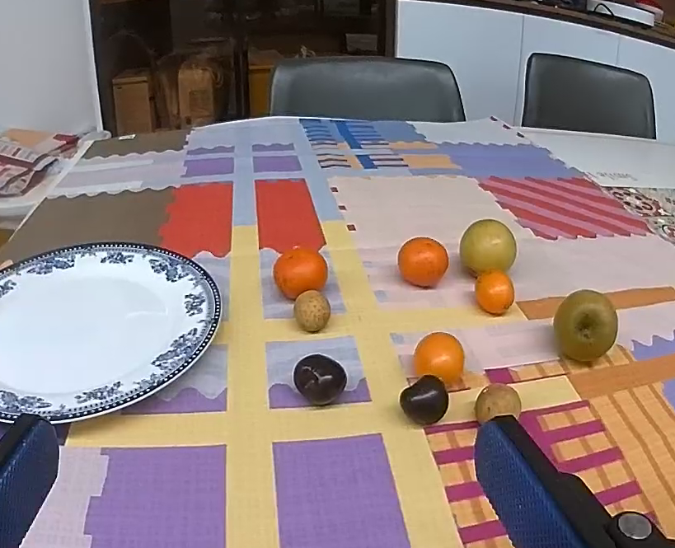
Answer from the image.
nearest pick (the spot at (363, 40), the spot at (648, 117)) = spot at (648, 117)
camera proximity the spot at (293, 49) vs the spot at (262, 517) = spot at (262, 517)
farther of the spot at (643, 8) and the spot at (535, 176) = spot at (643, 8)
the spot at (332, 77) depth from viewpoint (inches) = 34.1
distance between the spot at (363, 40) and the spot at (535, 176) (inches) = 40.7
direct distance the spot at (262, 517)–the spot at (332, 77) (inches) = 31.4
